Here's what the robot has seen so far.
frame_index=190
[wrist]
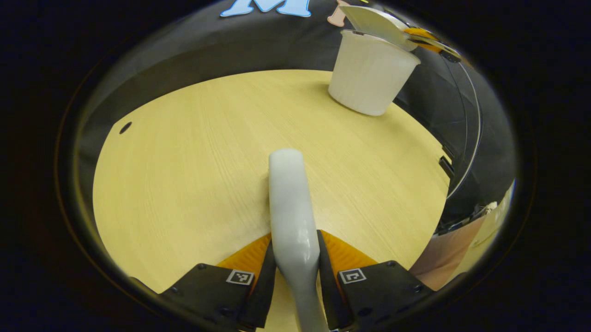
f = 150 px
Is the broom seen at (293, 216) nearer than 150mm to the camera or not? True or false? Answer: true
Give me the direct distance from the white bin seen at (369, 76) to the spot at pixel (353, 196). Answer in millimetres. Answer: about 255mm
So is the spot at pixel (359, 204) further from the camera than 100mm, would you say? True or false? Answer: true
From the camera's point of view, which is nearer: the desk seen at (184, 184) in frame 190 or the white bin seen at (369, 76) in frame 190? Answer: the desk
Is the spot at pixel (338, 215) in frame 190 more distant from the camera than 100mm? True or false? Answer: true
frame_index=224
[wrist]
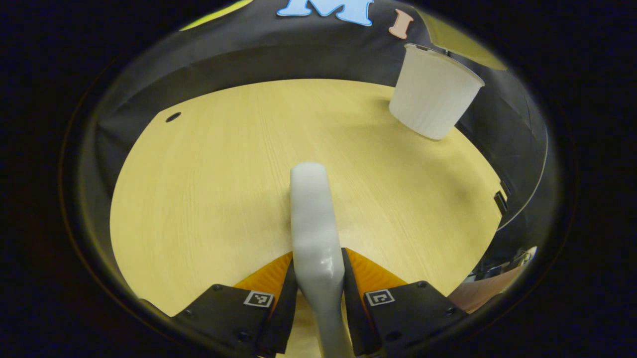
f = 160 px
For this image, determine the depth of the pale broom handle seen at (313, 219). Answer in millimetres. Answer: about 113mm
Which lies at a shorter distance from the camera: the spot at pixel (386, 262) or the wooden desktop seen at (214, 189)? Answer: the spot at pixel (386, 262)
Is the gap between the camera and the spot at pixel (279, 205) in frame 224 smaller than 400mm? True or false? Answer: true
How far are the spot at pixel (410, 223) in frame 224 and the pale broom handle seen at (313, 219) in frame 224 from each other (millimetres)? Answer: about 140mm
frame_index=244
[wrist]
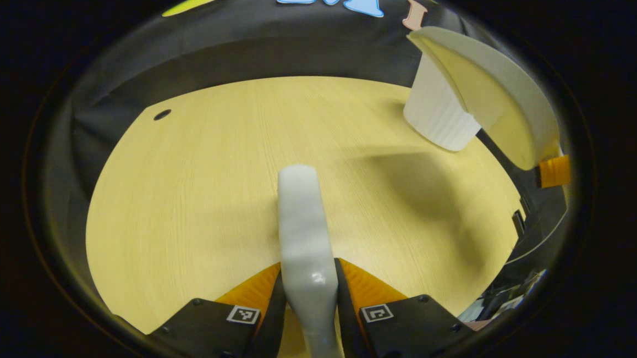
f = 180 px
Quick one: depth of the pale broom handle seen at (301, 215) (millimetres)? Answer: about 120mm
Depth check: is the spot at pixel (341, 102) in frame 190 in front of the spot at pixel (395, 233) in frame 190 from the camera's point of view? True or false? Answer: false
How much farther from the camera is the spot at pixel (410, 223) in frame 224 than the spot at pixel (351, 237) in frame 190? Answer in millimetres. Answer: 35mm
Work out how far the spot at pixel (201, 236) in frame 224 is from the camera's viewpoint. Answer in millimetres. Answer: about 140mm
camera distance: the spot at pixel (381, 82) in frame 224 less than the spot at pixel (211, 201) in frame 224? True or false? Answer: false
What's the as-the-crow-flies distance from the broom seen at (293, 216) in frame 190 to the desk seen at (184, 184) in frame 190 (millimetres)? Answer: about 145mm
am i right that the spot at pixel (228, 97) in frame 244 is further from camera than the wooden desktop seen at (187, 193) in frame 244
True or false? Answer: true
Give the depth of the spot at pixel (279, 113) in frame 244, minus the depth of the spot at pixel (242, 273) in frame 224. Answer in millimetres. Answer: 179mm
